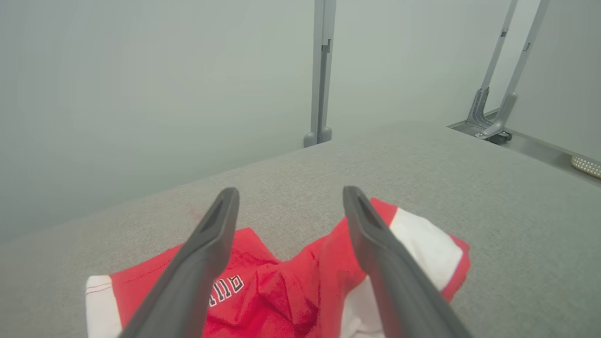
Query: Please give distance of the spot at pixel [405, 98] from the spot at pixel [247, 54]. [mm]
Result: 634
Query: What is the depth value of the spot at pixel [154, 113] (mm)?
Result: 558
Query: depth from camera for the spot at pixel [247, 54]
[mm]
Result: 613
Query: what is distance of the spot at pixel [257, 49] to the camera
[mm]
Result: 620
